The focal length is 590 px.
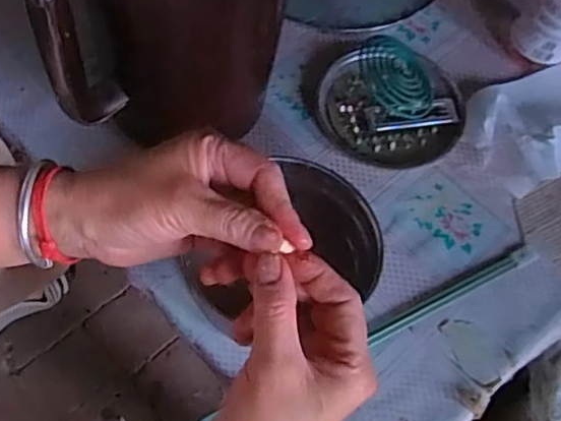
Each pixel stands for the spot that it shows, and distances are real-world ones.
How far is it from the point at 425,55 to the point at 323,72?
113mm

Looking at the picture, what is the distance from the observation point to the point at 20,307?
0.829 m

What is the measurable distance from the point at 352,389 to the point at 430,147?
1.222 feet

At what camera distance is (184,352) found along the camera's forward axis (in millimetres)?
900

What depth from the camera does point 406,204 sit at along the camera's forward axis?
23.38 inches

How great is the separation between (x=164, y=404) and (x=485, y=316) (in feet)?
1.652

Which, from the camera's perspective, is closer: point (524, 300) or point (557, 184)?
point (524, 300)

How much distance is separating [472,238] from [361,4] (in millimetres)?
291

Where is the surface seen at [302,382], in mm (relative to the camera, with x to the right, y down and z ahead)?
(10, 86, 288)

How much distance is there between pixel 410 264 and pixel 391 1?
314 millimetres

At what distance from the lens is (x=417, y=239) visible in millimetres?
577

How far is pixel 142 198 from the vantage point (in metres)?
0.311

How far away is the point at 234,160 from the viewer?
12.90 inches

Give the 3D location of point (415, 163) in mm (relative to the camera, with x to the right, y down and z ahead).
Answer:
(125, -40, 613)

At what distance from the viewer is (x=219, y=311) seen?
0.503 meters

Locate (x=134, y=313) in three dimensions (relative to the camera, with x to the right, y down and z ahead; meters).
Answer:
(-0.234, 0.166, 0.915)

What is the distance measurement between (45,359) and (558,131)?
2.398ft

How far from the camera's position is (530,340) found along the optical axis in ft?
1.752

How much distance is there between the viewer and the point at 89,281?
92.0cm
